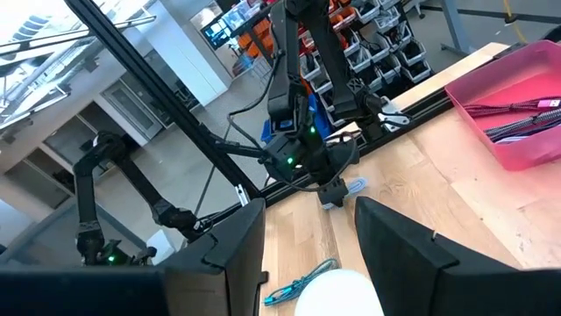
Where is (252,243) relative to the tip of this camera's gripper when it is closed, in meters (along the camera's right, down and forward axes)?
(-0.019, 0.005, -0.027)

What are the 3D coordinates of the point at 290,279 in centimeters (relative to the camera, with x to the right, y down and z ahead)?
(1.7, 23.5, 56.2)

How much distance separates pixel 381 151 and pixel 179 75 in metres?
5.341

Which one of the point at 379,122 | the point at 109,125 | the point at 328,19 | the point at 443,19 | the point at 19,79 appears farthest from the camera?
the point at 109,125

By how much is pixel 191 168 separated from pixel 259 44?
2.270 metres

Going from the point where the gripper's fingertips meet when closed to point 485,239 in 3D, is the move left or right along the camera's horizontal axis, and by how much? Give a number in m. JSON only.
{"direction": "right", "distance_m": 0.282}

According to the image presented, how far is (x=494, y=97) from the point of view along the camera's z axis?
0.603 metres

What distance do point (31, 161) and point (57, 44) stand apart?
2.305 meters

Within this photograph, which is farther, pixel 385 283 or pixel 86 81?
pixel 86 81

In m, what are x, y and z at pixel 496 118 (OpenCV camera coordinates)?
(0.423, -0.084, 0.557)

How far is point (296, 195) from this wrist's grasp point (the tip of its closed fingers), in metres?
0.661

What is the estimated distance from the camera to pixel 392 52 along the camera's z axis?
84.53 inches

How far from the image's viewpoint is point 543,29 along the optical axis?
205.0 centimetres

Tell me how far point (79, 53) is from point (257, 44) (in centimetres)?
370.9

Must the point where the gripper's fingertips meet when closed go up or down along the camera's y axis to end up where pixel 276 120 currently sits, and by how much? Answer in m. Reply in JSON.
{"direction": "up", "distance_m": 0.093}

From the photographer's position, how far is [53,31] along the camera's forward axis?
355.7 cm

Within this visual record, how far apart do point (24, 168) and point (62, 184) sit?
58.2cm

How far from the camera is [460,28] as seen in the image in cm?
229.9

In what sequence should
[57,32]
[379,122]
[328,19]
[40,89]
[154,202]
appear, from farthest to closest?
[40,89], [57,32], [154,202], [379,122], [328,19]

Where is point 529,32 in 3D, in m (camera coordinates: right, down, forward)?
(1.855, -0.961, 2.118)

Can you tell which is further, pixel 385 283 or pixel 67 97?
pixel 67 97

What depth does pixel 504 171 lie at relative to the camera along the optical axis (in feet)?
1.530

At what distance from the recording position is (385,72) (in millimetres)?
2238

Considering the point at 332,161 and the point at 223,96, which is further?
the point at 223,96

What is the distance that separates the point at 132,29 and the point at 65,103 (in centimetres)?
171.0

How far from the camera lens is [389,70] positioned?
2221 millimetres

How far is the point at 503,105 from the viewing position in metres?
0.559
